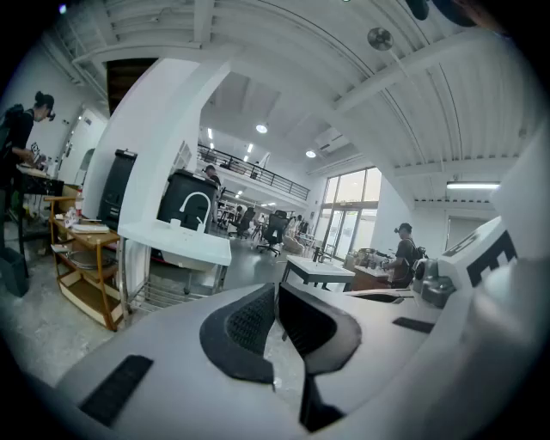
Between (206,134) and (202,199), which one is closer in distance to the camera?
(202,199)

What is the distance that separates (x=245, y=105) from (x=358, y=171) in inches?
229.86

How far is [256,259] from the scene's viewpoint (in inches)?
102.74

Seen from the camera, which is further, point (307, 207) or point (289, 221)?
point (307, 207)

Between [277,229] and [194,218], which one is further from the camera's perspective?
[277,229]

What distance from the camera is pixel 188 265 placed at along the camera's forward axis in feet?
2.239

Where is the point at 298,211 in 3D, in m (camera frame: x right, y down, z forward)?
(1.299, -0.435, 7.152)

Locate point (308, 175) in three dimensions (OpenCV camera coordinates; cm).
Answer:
(193.8, -253.9, 715.4)

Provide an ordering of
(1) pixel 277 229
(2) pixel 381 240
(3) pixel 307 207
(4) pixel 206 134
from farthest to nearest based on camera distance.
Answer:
(3) pixel 307 207 → (4) pixel 206 134 → (2) pixel 381 240 → (1) pixel 277 229

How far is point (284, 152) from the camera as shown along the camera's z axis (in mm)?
6081

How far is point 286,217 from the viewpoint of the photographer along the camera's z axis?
10.037 ft

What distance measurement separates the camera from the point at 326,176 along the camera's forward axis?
23.284 feet

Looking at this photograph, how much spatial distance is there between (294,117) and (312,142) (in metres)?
1.548

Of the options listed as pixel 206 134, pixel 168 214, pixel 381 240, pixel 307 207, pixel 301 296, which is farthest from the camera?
pixel 307 207

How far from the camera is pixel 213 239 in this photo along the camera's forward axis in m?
1.044

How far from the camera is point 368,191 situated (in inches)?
184.16

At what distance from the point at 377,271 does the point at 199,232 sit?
8.524 feet

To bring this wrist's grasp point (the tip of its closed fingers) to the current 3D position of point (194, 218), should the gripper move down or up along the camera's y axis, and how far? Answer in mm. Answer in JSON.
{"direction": "up", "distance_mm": 63}

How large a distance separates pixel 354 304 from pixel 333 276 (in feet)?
4.104

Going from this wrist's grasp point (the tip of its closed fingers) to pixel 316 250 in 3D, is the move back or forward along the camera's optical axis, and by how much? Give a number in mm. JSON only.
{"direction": "forward", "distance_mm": 1327}

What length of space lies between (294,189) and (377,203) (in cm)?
416.0

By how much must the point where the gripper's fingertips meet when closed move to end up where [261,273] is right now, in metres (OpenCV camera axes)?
(-0.225, 0.807, 1.855)

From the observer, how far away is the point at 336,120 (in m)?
1.483

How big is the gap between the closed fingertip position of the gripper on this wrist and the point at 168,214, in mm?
1482

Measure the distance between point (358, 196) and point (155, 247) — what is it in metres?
6.330

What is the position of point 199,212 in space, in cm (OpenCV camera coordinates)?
(-82.0, -7.5, 129.5)

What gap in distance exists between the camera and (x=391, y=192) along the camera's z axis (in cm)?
360.7
